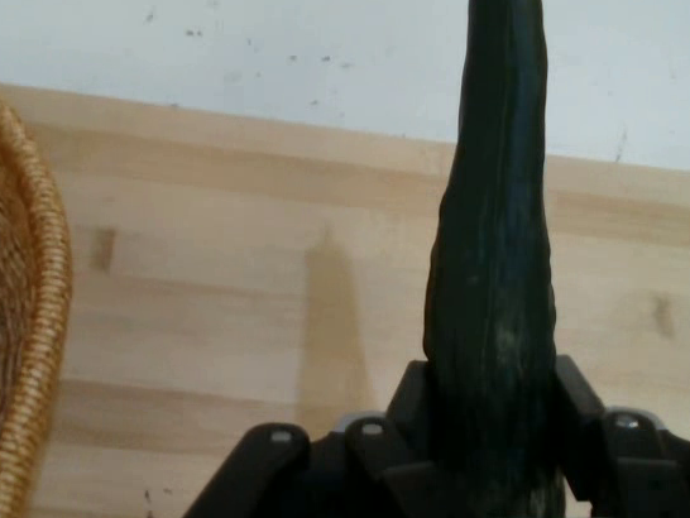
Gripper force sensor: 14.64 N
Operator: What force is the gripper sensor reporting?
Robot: The gripper force sensor reports 14.64 N.
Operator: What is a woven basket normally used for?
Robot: It is used for holding or carrying things.
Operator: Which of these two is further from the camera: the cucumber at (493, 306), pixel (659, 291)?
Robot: pixel (659, 291)
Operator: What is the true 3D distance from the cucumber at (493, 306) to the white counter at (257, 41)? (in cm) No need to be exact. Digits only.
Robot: 29
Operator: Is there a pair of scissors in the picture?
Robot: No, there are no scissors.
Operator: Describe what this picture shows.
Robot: A black gripper holds a long dark green vegetable that looks like a cucumber above a light wooden surface, with the edge of a woven basket on the left and a white surface at the top.
